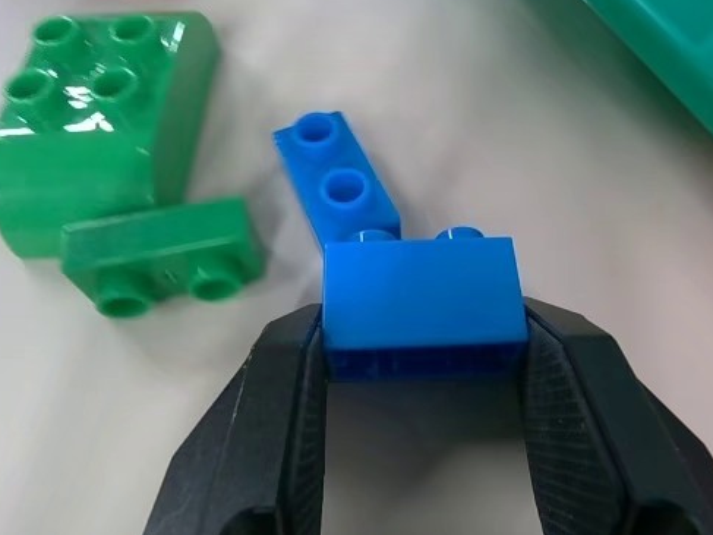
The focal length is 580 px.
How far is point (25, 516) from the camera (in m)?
0.10
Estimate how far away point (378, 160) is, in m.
0.13
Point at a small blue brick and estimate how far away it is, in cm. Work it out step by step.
Pixel: (338, 189)
Edges: (300, 199), (370, 168)
Size in the image = sqrt((370 - 300)^2 + (199 - 168)^2) = 77 px
True size: about 1.5 cm
Distance from the camera = focal length * true size / size in the image = 580 * 1.5 / 77 = 11.3 cm
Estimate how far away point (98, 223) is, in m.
0.10
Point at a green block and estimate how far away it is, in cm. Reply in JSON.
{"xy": [95, 131], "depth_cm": 10.8}
